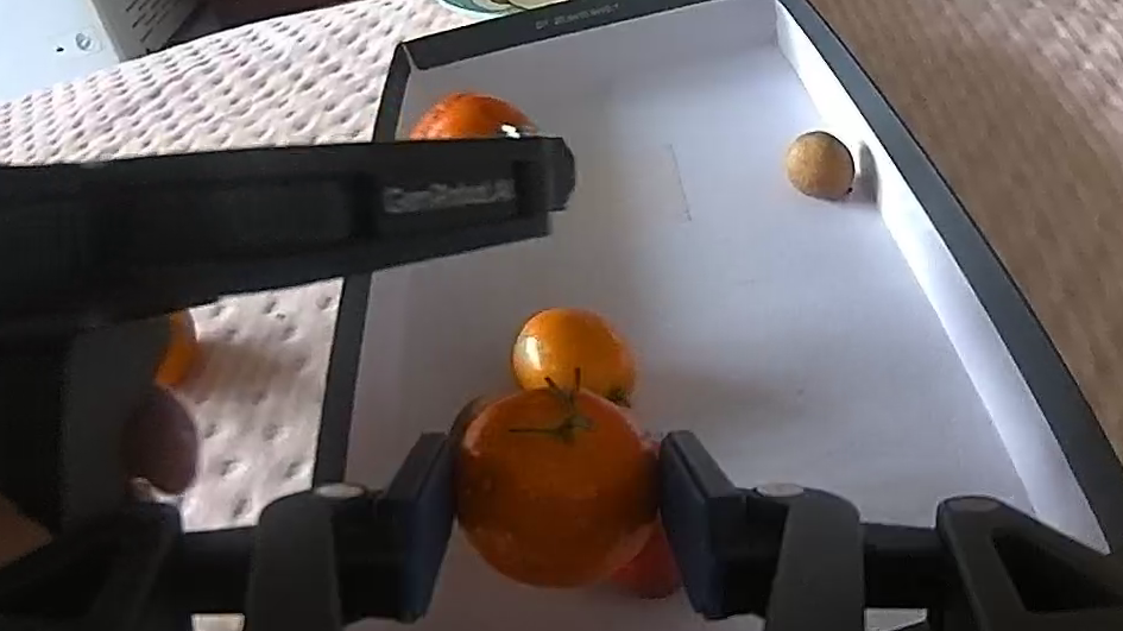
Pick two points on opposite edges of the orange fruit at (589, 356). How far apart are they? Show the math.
Actual size ≈ 3.3 cm
Edge pixels: (513, 343), (635, 364)
Size in pixels = √((635 − 513)² + (364 − 343)²) = 124 px
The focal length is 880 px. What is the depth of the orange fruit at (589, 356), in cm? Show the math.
Distance from the camera = focal length × actual size ÷ size in pixels = 880 × 3.3 ÷ 124 = 23.4 cm
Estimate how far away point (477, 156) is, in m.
0.14
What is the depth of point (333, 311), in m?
0.32
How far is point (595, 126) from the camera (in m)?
0.37
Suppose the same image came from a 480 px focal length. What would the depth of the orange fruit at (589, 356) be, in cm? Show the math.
Distance from the camera = focal length × actual size ÷ size in pixels = 480 × 3.3 ÷ 124 = 12.8 cm
